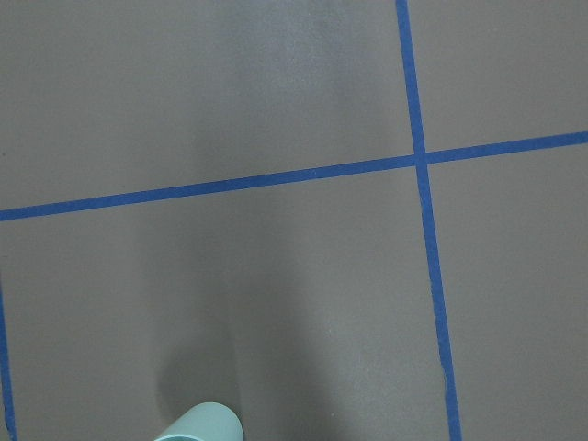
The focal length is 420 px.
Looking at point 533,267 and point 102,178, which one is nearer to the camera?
point 533,267

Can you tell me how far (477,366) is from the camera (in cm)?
36.6

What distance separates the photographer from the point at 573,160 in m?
0.36

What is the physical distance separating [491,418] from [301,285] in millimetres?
199

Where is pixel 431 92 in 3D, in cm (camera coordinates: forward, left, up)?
(37.2, -12.0, 11.1)

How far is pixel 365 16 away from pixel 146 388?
38.8 centimetres

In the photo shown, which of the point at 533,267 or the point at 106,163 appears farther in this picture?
the point at 106,163

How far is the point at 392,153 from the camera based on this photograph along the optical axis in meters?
0.37

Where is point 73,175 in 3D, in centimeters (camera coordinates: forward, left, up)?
(39.3, 20.6, 4.1)

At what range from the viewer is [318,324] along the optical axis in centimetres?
37.6

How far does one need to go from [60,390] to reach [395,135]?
0.38 metres

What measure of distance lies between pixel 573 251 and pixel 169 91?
38.3 cm

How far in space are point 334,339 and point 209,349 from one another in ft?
0.37

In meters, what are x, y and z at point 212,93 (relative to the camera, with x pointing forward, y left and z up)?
(0.386, 0.074, 0.114)

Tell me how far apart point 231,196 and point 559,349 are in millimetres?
314

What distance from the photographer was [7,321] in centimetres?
39.5

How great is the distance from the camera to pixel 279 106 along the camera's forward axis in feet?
1.25

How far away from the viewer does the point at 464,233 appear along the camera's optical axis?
1.208 ft

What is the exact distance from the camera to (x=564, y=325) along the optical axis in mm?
361

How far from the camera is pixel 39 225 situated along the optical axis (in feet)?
1.29
